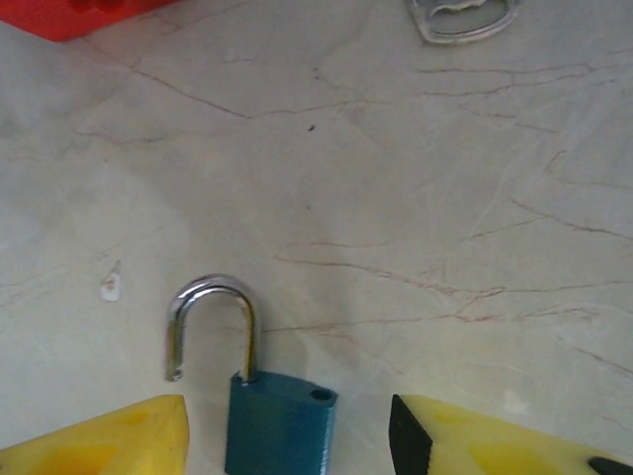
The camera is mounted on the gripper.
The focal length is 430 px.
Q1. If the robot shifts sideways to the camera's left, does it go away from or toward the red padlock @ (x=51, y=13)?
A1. toward

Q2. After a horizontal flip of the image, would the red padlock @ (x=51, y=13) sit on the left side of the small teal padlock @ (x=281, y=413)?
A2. no

